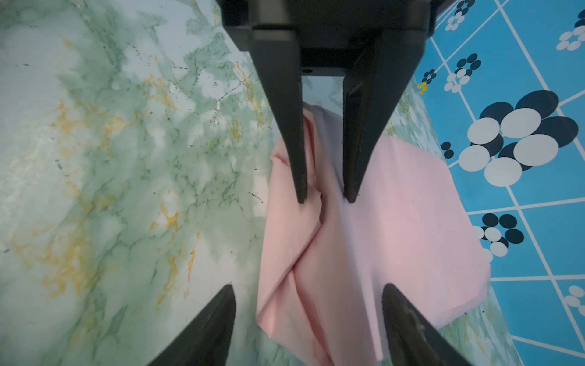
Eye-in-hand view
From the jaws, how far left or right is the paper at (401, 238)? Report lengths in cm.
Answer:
6.9 centimeters to the right
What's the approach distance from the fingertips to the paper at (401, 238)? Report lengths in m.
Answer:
~0.053 meters
